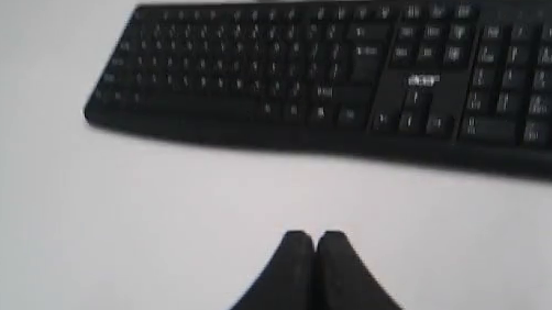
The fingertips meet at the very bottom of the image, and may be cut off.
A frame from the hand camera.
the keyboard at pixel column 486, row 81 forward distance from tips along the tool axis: 25.0 centimetres
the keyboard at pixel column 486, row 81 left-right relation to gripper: right
